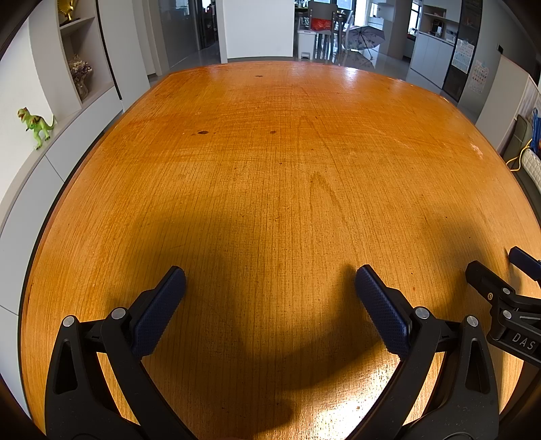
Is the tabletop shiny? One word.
Yes
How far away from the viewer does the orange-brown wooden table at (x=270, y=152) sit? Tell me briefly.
Close to 17 centimeters.
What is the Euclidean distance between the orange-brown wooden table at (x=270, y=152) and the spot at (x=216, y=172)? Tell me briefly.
approx 5 centimeters
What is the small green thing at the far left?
A toy dinosaur
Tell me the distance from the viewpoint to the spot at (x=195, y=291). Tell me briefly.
Somewhere near 11 centimeters.
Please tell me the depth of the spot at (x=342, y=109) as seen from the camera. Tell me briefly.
Approximately 23 centimeters.
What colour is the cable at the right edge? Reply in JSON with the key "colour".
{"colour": "yellow"}
